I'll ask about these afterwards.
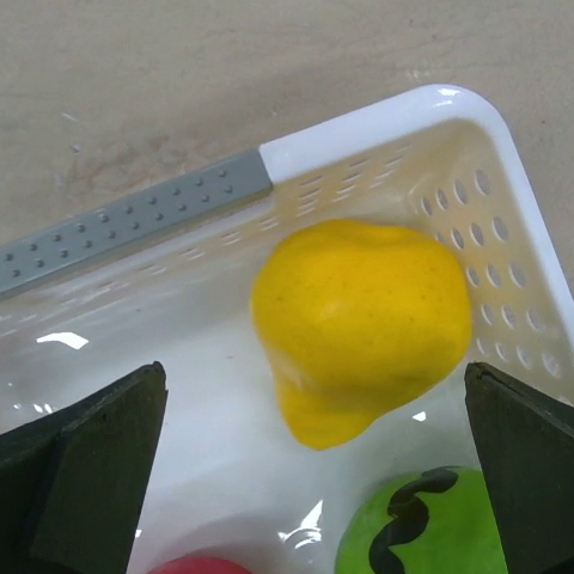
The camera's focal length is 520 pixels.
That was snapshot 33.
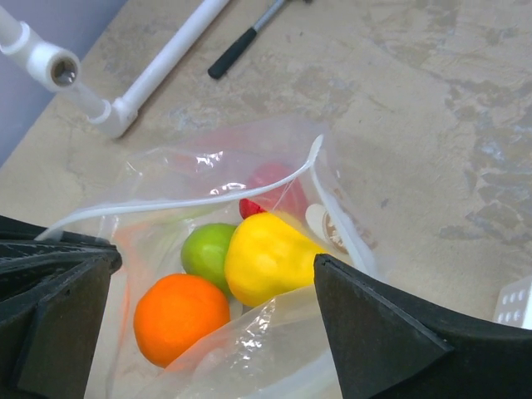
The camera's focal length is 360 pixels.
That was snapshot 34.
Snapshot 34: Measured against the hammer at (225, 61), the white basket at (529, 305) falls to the right in the image.
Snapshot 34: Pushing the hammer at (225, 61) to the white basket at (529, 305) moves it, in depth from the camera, closer
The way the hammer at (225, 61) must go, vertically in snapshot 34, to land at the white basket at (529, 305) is down.
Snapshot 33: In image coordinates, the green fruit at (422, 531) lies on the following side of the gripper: right.
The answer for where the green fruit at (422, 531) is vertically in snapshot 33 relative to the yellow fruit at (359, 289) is down.
